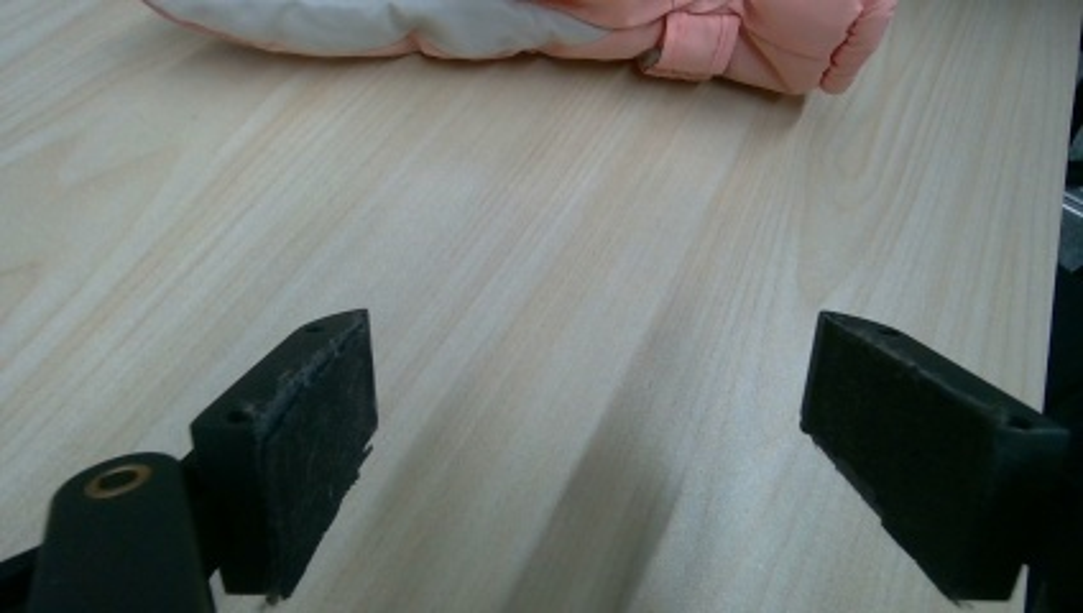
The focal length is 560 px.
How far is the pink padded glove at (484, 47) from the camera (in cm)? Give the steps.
Physical span ≈ 16.7 cm
Edge pixels: (259, 47), (874, 47)
Span in the image = 874 - 259 = 615 px
Depth = focal length × physical span / span in the image = 560 × 16.7 / 615 = 15.2 cm
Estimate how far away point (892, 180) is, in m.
0.18
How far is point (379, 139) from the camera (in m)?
0.15
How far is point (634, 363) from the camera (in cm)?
13.7
